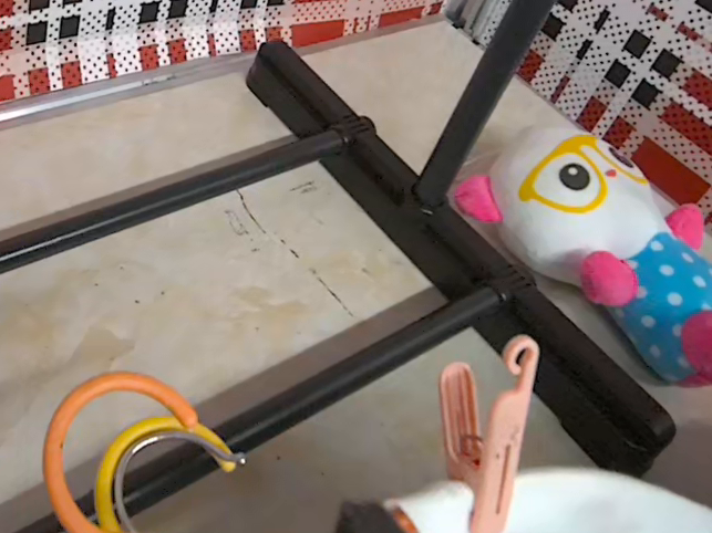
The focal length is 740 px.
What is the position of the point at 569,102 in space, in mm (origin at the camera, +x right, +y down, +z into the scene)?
(213, -169, 871)

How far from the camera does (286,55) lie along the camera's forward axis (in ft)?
2.090

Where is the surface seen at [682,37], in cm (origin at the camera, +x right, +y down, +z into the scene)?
(28.6, -20.5, 77.6)

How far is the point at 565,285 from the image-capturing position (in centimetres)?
62.8

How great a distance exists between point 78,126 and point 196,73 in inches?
5.53

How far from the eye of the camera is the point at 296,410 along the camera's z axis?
0.444m

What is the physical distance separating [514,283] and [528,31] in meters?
0.159

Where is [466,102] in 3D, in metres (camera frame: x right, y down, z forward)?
(0.068, -0.104, 0.524)

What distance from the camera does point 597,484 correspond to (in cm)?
33.4

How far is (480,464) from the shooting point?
0.298 m

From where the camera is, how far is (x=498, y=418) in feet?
0.939

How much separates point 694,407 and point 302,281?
0.266 meters

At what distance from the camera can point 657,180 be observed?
84.2cm

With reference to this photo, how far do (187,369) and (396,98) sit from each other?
359 mm

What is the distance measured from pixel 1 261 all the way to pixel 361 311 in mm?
246

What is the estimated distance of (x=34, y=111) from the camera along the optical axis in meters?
0.569

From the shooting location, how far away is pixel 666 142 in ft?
2.697
